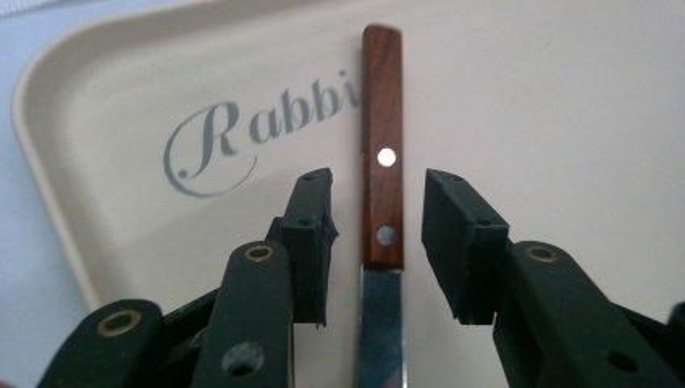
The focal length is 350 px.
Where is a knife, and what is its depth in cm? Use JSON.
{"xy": [382, 343], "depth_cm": 10.3}
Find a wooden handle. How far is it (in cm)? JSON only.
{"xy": [382, 50], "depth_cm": 13.1}
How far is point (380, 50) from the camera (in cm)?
13.2
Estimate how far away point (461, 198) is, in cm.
8.1
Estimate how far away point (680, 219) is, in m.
0.163
